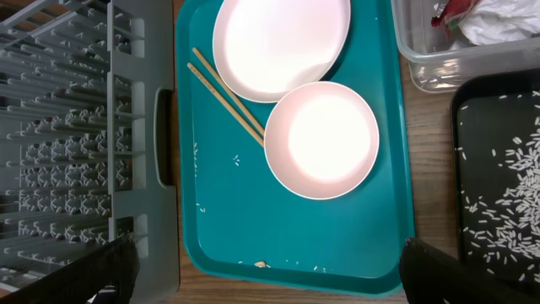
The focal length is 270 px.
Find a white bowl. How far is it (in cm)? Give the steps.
Position in the image: (321, 133)
Opposite edges: (321, 82), (321, 198)
Size in the image = 198 - 82 = 116 px
True size: about 12.4 cm
Distance = focal length * true size / size in the image = 270 * 12.4 / 116 = 28.9 cm
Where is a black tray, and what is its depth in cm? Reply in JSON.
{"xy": [498, 118], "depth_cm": 24.9}
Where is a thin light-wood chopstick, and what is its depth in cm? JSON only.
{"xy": [207, 84], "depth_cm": 40.3}
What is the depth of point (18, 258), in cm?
48.4
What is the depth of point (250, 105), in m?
0.372
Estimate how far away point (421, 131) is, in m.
0.279
